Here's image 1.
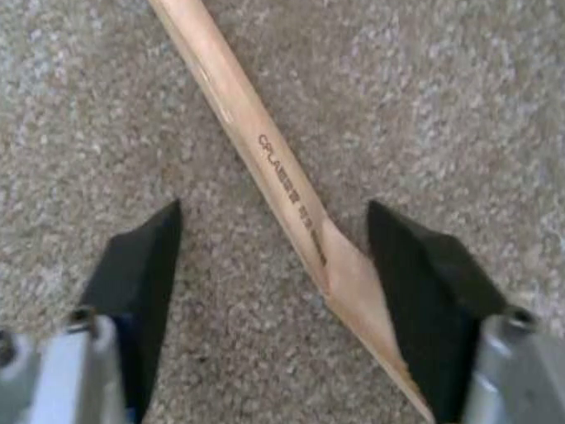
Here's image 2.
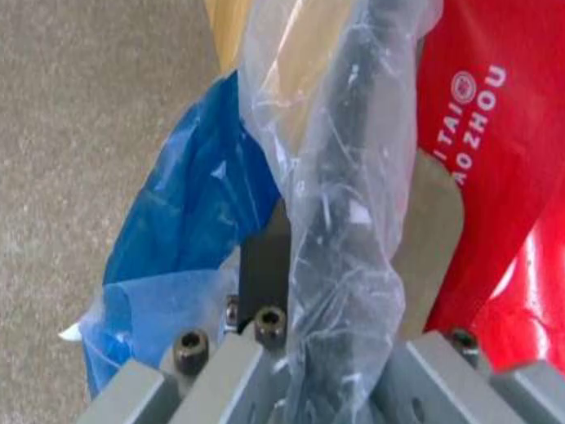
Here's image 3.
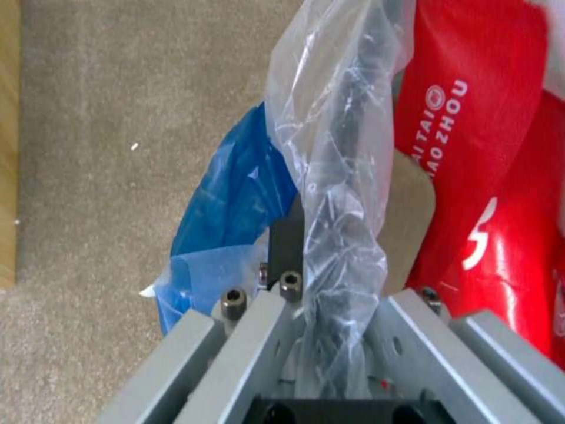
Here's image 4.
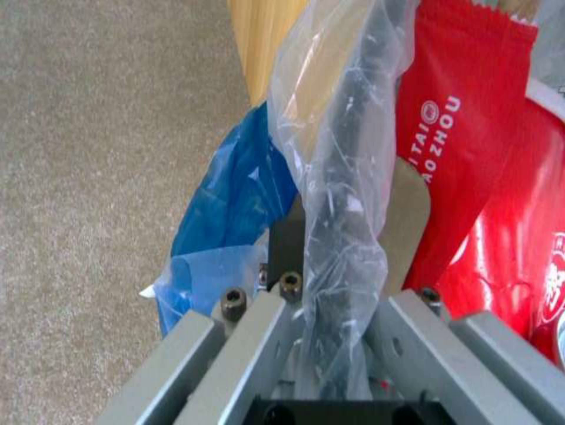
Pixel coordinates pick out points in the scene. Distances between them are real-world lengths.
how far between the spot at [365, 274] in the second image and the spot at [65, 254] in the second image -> 39.7 cm.
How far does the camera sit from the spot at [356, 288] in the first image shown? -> 13.7 cm.
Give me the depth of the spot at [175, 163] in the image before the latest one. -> 46.5 cm.
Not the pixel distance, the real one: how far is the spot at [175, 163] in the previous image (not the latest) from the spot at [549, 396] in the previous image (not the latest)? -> 47.3 cm.
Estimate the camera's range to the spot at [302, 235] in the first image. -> 13.6 cm.
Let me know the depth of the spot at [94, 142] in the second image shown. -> 45.3 cm.
